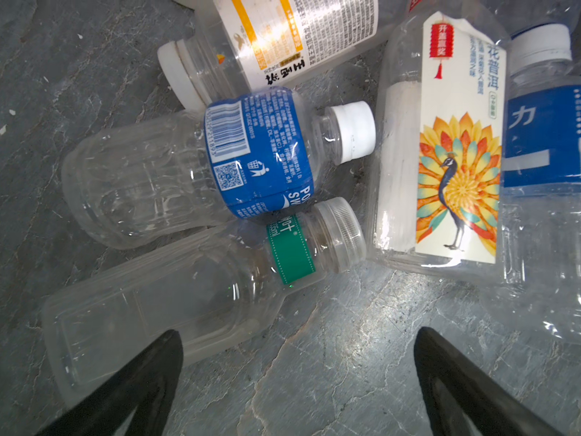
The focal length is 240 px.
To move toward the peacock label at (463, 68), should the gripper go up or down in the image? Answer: up
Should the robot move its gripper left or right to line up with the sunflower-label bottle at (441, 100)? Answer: right
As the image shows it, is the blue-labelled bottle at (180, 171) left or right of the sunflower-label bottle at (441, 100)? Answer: left
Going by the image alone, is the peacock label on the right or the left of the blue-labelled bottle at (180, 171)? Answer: right
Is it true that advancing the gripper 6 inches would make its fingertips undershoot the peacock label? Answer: no
